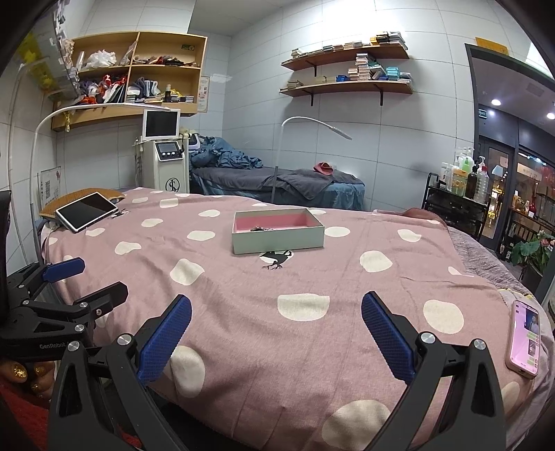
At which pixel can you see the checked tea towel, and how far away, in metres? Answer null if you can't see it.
null
Work out how far pixel (256, 91) is from the camera's viewpoint. Report lengths in metres. Just the number.
2.19
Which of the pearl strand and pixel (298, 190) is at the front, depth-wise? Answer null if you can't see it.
null
Could you estimate how far pixel (125, 163) is from the camera, in metres? Just the number.
1.58
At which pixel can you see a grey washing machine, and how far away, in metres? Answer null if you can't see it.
null
How far from the camera would you say the white machine is, in metres? Just the number. Answer null if you can't see it.
1.45
